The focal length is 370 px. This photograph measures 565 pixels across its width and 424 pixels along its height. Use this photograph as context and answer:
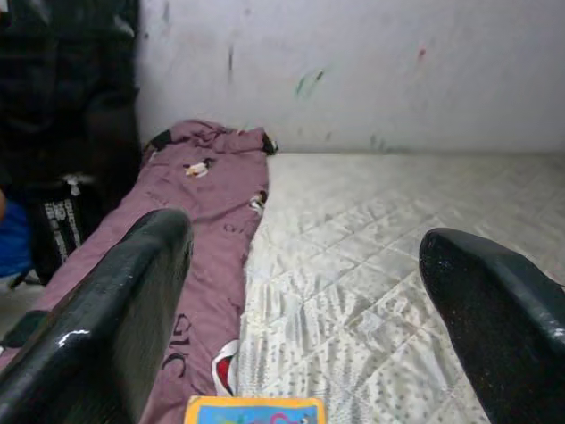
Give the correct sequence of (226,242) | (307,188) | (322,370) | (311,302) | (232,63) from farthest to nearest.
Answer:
(232,63), (307,188), (226,242), (311,302), (322,370)

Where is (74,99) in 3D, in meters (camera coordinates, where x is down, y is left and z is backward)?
(-0.323, 0.596, -1.039)

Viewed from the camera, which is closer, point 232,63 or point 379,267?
point 379,267

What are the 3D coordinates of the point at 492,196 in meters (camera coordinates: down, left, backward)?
(-0.047, -0.651, -1.116)

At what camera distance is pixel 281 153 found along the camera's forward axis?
1.472m

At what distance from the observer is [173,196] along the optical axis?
1.027 m

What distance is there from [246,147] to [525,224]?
913 millimetres

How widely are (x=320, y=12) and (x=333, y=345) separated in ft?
3.811

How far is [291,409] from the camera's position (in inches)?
19.07

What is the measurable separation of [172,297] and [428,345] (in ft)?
1.957

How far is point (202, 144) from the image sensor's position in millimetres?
1361

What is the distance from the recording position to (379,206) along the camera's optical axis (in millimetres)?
1043

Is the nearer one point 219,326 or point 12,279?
point 219,326

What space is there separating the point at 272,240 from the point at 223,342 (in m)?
0.345

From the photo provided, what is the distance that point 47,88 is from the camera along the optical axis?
100.5 cm

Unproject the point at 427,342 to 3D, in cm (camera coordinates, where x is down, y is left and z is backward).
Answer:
(21.4, -23.8, -59.3)

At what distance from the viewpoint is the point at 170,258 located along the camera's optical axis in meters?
0.082

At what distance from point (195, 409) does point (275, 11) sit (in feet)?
4.162

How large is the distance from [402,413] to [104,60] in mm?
1142

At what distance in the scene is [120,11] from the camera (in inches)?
49.10

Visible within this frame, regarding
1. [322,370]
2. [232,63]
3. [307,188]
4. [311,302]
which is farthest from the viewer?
[232,63]

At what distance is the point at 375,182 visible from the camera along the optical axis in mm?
1202

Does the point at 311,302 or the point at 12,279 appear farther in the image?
the point at 12,279
